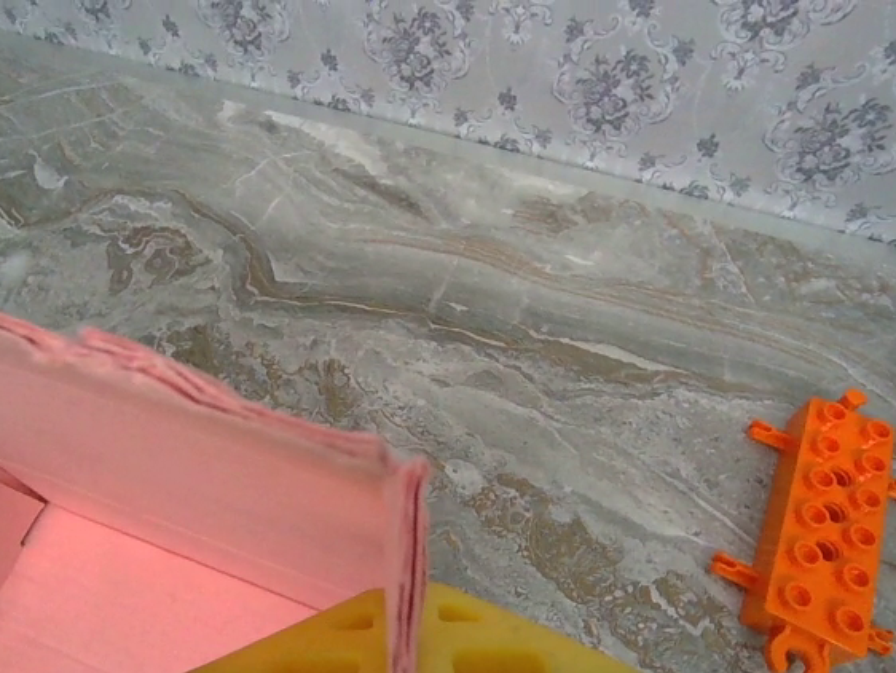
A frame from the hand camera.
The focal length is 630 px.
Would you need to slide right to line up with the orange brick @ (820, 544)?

Yep.

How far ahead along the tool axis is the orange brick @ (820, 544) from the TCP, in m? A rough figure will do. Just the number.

0.11

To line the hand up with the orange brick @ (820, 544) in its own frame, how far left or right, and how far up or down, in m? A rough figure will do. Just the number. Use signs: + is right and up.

(0.15, -0.07)

